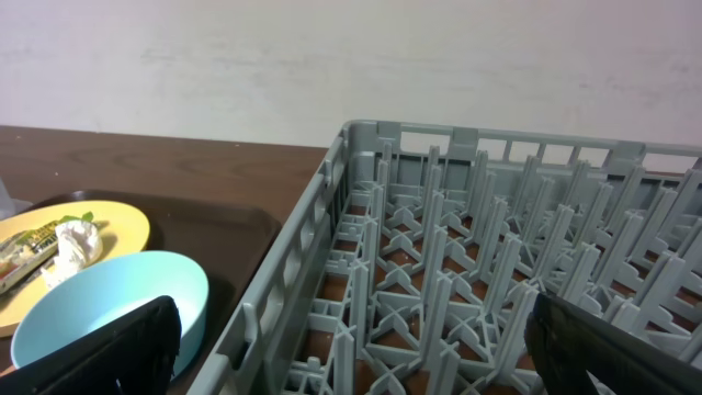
[request] how far left or right do the fingers have to go to be in line with the blue bowl at column 121, row 283
Use a full sentence.
[reply] In the left-right direction, the blue bowl at column 121, row 283 is displaced from the claw by 0.186 m left.
[request] Project the fingertip-to-blue bowl at column 121, row 283 vector onto the approach axis: how long is it? Use a full sentence.
[reply] The along-axis distance from the fingertips to the blue bowl at column 121, row 283 works out to 0.159 m.
